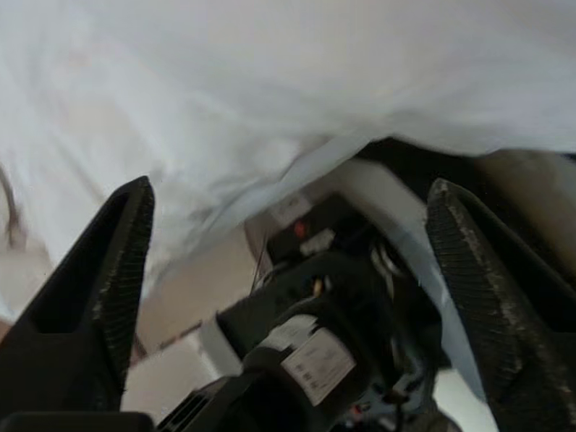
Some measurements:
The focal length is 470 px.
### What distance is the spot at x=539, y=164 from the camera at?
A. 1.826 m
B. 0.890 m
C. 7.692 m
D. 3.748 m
B

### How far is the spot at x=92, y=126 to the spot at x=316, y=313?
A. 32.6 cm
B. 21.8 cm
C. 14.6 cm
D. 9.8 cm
A

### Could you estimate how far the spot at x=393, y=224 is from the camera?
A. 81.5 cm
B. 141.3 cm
A

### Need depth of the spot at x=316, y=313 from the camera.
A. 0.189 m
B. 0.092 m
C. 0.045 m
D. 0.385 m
D

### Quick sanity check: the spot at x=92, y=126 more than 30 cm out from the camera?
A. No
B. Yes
B

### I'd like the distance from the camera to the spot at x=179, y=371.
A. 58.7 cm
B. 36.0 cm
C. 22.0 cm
A

